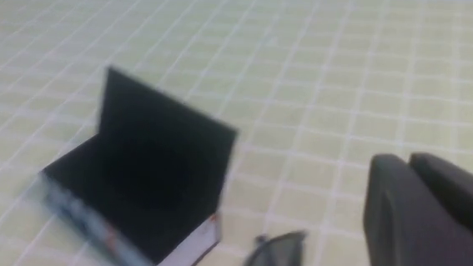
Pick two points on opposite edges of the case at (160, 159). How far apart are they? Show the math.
Physical size ≈ 14.9 cm
Edge pixels: (101, 252), (193, 109)
Size in the image = √((193 − 101)² + (252 − 109)²) = 170 px
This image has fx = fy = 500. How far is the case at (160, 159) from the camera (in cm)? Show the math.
Depth = focal length × physical size / size in the image = 500 × 14.9 / 170 = 43.8 cm
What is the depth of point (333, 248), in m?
0.423
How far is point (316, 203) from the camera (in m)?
0.464
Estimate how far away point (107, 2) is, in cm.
87.8
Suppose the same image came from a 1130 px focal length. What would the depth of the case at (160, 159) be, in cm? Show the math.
Depth = focal length × physical size / size in the image = 1130 × 14.9 / 170 = 99.0 cm
